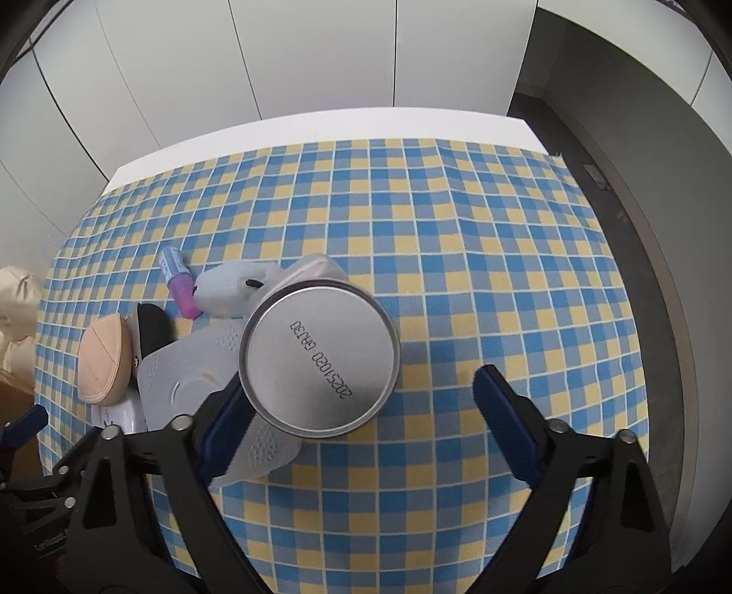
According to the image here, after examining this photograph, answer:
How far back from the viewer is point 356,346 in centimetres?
9.2

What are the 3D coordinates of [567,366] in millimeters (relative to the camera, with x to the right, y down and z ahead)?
(124, 48, 139)

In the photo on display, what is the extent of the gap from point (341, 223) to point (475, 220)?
0.09 meters

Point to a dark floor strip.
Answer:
(627, 247)

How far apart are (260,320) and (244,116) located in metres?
1.03

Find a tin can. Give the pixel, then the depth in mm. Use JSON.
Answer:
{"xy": [319, 359], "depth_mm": 90}

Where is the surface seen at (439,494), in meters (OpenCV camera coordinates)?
(0.037, 0.106, 0.115)

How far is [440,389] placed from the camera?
0.458ft

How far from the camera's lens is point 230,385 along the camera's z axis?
0.09 meters

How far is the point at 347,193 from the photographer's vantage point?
199mm

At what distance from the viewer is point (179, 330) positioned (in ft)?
0.51

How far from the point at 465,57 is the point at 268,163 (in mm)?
860

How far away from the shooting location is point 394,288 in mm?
165

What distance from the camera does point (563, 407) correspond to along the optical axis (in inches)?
5.07

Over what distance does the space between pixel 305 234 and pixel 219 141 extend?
7.12 inches

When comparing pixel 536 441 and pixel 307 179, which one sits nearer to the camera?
pixel 536 441

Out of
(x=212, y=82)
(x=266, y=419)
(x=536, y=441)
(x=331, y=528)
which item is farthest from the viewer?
(x=212, y=82)

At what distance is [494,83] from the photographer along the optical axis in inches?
28.18

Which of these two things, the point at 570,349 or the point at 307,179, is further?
the point at 307,179
